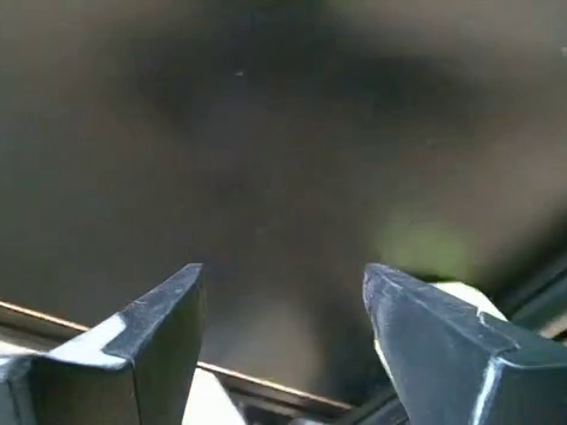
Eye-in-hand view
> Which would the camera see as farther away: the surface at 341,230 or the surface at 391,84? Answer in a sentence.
Checking the surface at 341,230 against the surface at 391,84, the farther from the camera turns out to be the surface at 341,230.
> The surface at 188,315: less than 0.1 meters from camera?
Yes.
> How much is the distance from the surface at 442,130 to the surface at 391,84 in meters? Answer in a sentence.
The distance from the surface at 442,130 to the surface at 391,84 is 0.023 meters.
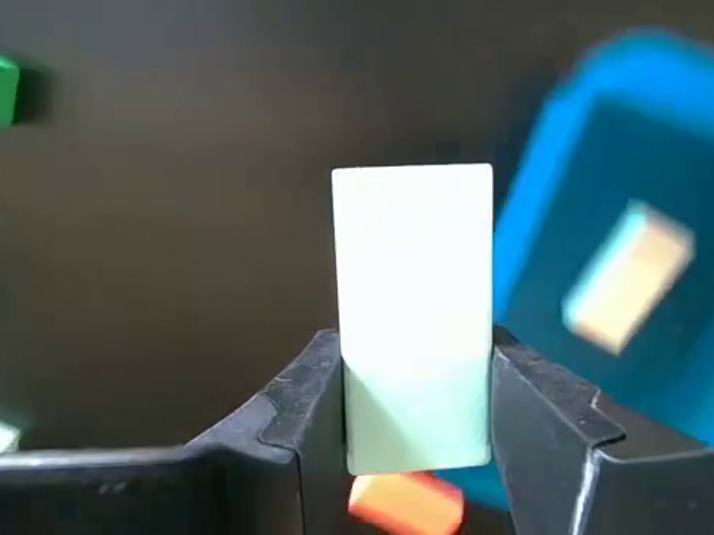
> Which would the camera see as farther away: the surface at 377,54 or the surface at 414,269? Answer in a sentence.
Checking the surface at 377,54 against the surface at 414,269, the farther from the camera turns out to be the surface at 377,54.
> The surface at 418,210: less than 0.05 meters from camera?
No.
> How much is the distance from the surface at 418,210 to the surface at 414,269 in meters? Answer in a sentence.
The distance from the surface at 418,210 to the surface at 414,269 is 0.011 meters.
